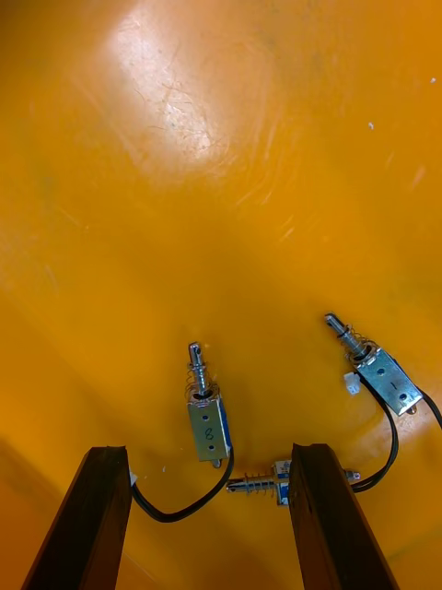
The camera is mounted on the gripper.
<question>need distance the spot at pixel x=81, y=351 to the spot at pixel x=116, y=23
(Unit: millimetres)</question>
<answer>130 millimetres</answer>
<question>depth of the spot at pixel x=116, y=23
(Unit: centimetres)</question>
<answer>13.0 centimetres</answer>
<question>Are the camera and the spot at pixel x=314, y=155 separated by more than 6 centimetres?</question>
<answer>yes</answer>
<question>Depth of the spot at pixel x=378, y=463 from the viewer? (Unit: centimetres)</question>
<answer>17.4 centimetres</answer>
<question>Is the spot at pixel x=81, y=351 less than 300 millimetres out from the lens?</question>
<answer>yes</answer>
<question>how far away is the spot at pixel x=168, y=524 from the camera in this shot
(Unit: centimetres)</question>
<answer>18.3 centimetres</answer>
